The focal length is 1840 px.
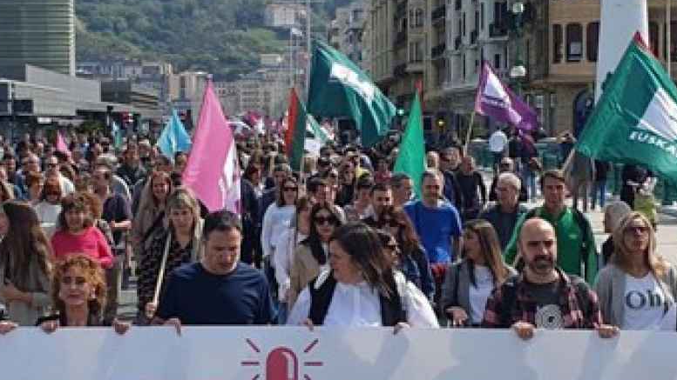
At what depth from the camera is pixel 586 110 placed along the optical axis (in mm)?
62071

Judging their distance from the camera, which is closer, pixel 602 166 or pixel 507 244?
pixel 507 244

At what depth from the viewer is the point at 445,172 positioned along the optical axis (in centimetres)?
1901

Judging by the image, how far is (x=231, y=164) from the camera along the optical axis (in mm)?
13306

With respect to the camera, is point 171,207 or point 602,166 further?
point 602,166

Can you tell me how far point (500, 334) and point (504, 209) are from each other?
532cm

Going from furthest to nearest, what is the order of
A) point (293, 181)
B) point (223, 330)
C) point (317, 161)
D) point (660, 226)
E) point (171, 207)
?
point (660, 226) → point (317, 161) → point (293, 181) → point (171, 207) → point (223, 330)

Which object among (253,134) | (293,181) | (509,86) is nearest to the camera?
(293,181)

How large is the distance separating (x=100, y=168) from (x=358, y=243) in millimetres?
10018

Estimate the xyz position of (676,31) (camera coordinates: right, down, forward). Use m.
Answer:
(13.14, -6.16, 72.05)

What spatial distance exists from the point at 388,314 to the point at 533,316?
60 cm

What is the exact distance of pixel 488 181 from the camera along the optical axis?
5120 centimetres

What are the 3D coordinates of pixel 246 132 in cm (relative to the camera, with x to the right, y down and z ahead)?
(-265, -165, 5307)

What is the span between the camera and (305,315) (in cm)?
765

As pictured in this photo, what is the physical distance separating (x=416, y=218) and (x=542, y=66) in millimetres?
64816

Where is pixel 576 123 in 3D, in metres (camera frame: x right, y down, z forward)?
(9.12, -2.53, 70.89)

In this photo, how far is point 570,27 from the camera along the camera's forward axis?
72.7 m

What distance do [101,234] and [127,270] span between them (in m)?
9.45

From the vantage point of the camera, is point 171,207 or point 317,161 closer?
point 171,207

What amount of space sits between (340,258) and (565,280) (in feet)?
3.16

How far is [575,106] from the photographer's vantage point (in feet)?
241

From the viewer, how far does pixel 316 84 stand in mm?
19362

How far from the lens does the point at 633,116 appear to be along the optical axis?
32.0ft
